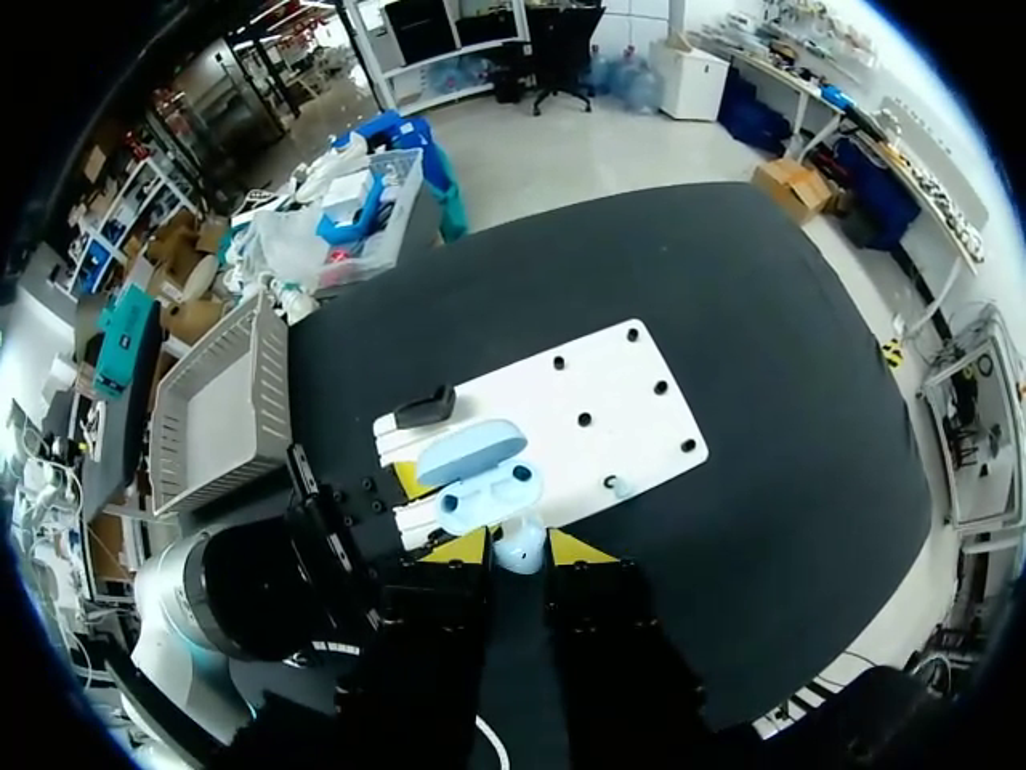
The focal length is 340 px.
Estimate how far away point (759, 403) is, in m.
0.293
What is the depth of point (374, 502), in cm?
15.1
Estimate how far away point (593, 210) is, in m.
0.400
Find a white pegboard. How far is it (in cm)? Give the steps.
Location: (643, 440)
Edges: (509, 367), (571, 522)
Size in pixels = √((571 - 509)² + (522 - 367)²) = 167 px
Actual size ≈ 15.8 cm
Depth = focal length × actual size / size in pixels = 340 × 15.8 / 167 = 32.2 cm
